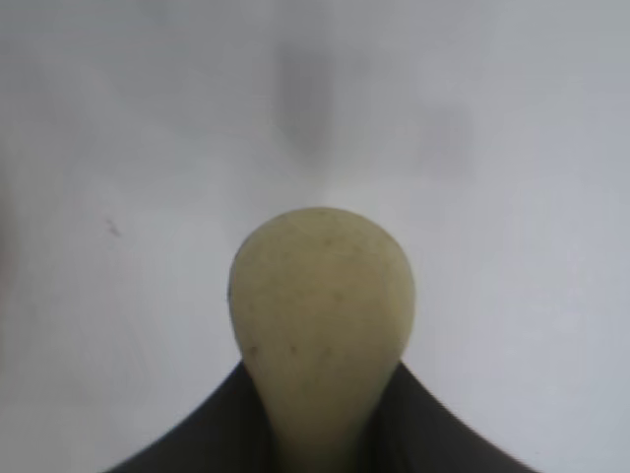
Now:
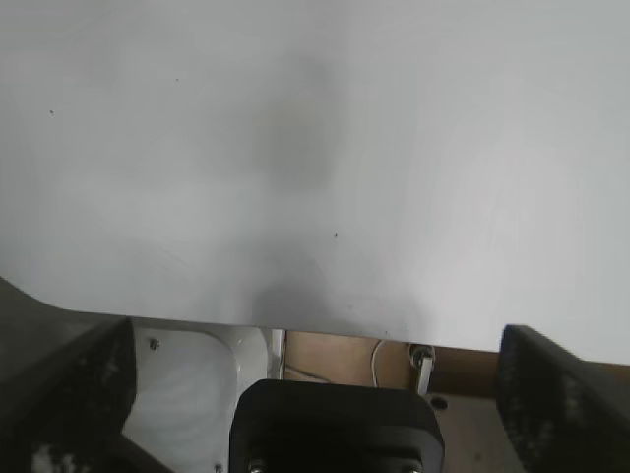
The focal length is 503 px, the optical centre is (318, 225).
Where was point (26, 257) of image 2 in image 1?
out of view
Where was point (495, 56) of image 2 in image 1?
out of view
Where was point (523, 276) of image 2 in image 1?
out of view
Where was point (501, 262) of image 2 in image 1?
out of view
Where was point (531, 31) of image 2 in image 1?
out of view
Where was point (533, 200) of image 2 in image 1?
out of view
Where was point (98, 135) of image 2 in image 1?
out of view
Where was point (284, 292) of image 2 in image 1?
out of view
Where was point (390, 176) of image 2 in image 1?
out of view
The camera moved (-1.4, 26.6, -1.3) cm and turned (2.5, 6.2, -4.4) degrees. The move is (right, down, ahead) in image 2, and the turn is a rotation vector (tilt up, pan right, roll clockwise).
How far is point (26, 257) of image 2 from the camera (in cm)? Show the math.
Match in image 1: out of view, so can't triangulate
Depth ≈ 24.1 cm
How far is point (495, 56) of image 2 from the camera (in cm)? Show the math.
Match in image 1: out of view, so can't triangulate
Depth ≈ 21.6 cm
